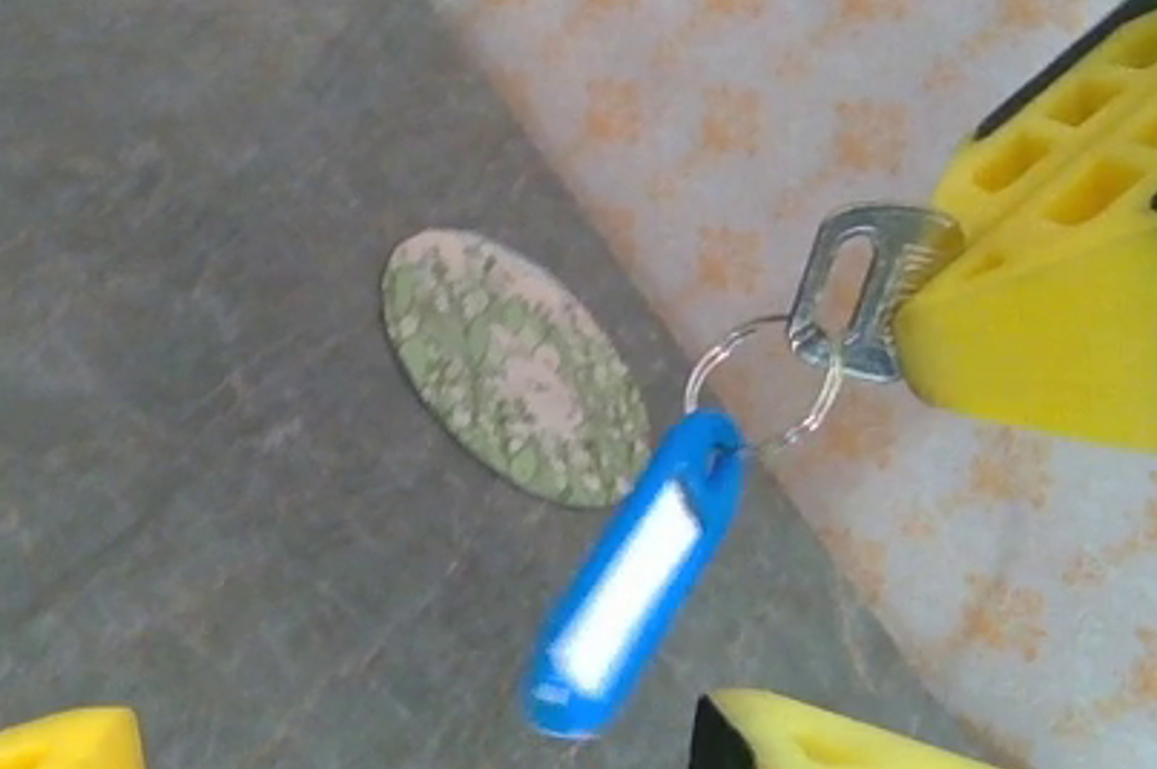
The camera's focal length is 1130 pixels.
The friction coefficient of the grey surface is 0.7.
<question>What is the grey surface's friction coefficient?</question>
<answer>The grey surface's friction coefficient is 0.7.</answer>
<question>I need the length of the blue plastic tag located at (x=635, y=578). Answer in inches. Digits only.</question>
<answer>2.0</answer>
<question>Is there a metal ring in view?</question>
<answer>Yes, a metal ring joins the tag to the silvery metal piece.</answer>
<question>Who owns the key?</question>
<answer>The photo can't tell me who owns the key.</answer>
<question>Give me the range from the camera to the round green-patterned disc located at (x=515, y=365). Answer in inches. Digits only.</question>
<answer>23.8</answer>
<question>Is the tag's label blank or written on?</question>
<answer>The label looks blank.</answer>
